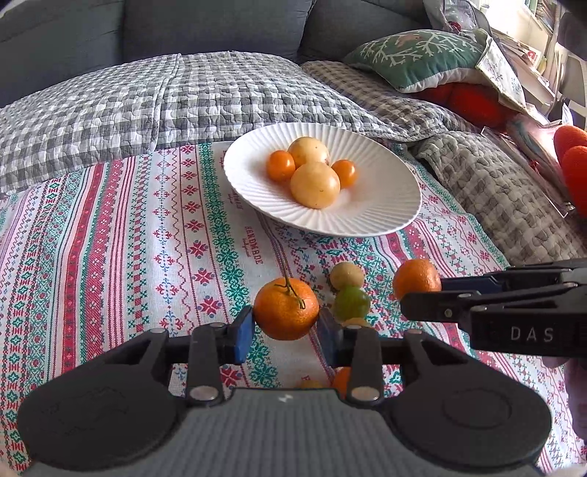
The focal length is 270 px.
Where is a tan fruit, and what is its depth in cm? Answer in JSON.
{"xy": [347, 275], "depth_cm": 21.2}
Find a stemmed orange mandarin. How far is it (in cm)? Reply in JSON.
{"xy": [286, 308], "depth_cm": 14.0}
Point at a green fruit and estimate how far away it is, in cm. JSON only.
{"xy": [351, 303], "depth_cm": 19.6}
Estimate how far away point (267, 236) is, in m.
0.25
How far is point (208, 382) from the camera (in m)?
0.07
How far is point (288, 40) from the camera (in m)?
0.65
